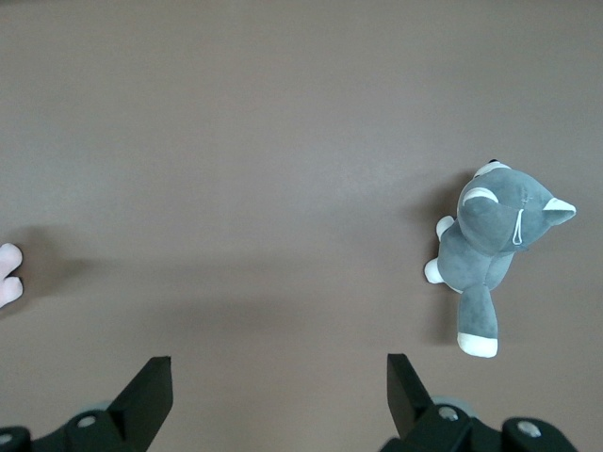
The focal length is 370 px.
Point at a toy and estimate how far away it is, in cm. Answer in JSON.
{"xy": [11, 258], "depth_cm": 58.2}
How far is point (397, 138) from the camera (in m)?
0.597
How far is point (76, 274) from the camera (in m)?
0.607
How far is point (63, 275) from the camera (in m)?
0.606
